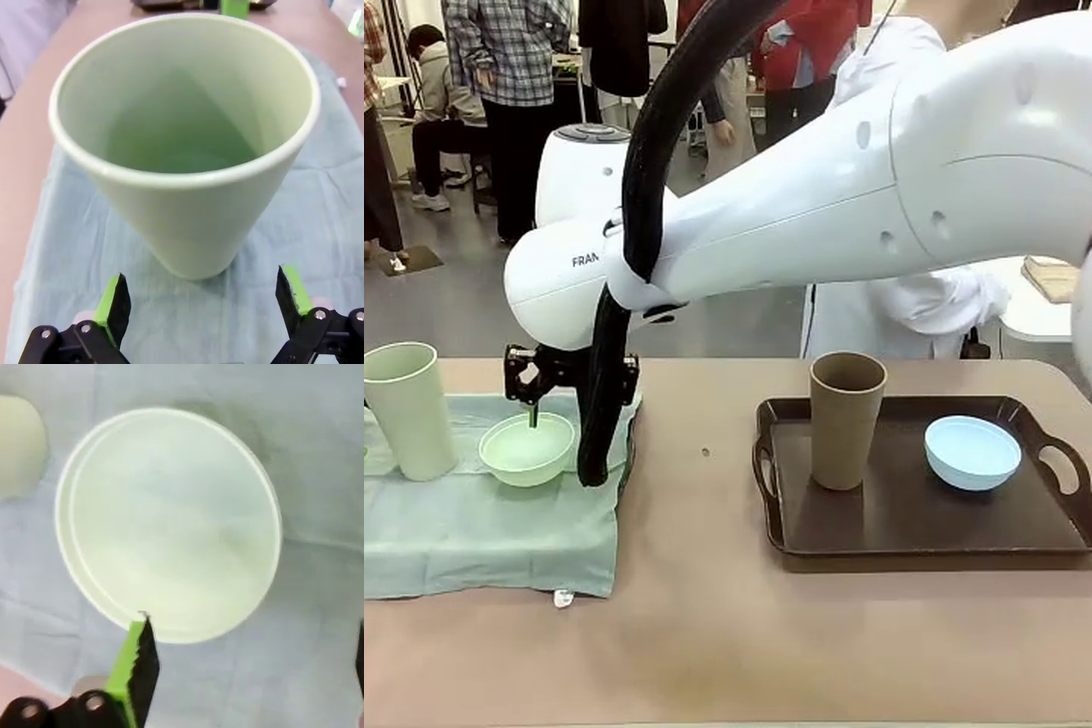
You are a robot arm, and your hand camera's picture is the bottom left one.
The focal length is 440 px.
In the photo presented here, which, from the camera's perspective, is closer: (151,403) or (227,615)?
(227,615)

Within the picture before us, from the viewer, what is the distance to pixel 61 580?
300 mm

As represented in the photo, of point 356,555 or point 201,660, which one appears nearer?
point 356,555

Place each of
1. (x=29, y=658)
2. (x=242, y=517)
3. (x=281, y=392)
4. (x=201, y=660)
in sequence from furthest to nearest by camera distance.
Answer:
(x=29, y=658) > (x=201, y=660) > (x=242, y=517) > (x=281, y=392)

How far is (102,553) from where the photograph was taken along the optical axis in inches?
9.42

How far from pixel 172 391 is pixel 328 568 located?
0.425 feet

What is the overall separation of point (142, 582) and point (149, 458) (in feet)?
0.220

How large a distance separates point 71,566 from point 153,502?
5.8cm

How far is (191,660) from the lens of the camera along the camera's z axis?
28.0 cm

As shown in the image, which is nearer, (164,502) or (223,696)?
(164,502)

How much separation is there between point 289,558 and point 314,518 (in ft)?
0.090

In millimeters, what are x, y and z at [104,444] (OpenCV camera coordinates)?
(-39, -49, 212)

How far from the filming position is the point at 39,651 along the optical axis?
31.7 cm

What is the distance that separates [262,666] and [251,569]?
0.074 meters

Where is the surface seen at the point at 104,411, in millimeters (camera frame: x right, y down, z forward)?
(-48, -79, 251)

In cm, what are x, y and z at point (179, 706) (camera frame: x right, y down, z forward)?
(-0.4, 10.7, 28.1)

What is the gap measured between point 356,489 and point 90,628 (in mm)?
199

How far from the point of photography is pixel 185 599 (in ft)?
0.763

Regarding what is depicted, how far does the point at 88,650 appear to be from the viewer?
0.305 m

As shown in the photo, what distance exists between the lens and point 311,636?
240 mm

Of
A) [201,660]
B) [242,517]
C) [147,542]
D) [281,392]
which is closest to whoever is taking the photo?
[281,392]

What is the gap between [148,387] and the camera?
23.7cm

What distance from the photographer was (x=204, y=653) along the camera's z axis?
27.5cm
